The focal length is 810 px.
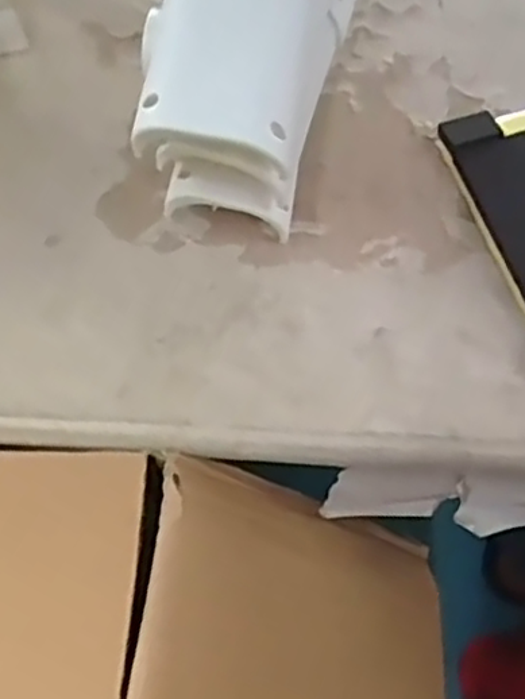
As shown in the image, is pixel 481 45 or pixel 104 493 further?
pixel 481 45

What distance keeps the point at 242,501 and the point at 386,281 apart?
12.8cm

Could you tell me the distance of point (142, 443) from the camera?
37.4cm

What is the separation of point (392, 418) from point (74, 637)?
161 millimetres

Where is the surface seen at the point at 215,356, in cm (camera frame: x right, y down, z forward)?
(-2.1, 0.3, 38.4)

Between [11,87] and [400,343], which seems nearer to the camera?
[400,343]

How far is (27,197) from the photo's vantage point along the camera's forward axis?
417 mm

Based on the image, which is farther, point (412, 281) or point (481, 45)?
point (481, 45)

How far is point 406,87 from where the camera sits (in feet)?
1.442

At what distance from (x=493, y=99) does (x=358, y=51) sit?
0.267ft

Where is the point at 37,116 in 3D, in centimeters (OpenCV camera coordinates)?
(-11.8, -12.4, 43.8)

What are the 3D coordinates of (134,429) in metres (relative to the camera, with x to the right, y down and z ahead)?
(-0.056, 0.035, 0.373)

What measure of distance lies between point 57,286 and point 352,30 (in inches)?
8.75

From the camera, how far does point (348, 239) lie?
40.7cm

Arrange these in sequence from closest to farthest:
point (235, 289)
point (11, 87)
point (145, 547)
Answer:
point (145, 547) → point (235, 289) → point (11, 87)

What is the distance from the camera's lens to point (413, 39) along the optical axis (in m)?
0.454

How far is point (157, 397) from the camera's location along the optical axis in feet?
1.231

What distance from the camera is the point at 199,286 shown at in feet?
1.307

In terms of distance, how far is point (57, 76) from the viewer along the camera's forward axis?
1.483 feet

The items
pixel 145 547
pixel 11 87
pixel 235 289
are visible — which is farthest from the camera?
pixel 11 87

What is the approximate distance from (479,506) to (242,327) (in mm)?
151

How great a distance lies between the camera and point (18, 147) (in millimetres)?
428

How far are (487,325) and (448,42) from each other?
0.183m
